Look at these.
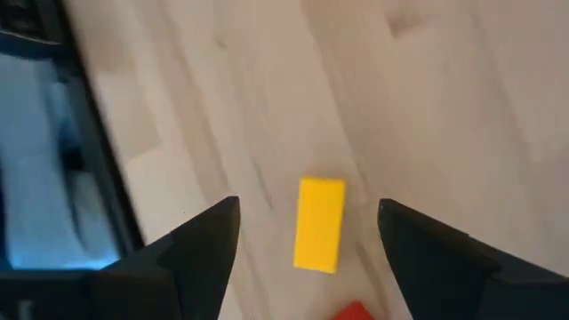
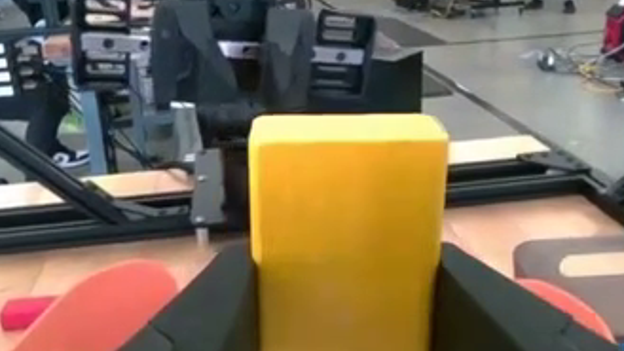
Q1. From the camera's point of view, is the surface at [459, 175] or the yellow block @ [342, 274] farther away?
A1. The surface at [459, 175]

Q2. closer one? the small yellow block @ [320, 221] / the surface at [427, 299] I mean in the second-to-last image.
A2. The surface at [427, 299]

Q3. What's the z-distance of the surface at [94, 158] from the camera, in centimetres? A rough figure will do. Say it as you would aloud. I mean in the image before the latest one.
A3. Twenty-five centimetres

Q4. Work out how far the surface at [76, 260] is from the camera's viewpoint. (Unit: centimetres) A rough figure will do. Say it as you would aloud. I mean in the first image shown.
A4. Twenty-seven centimetres

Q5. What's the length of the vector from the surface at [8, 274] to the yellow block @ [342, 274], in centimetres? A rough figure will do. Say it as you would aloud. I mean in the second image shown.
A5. Fifty-six centimetres

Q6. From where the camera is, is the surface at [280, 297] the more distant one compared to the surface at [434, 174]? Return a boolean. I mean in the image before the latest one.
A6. True

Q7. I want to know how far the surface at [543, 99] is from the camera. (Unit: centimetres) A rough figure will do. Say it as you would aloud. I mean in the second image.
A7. Three hundred seventy-one centimetres

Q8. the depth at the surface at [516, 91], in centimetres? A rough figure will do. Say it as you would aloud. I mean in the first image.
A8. Seventeen centimetres

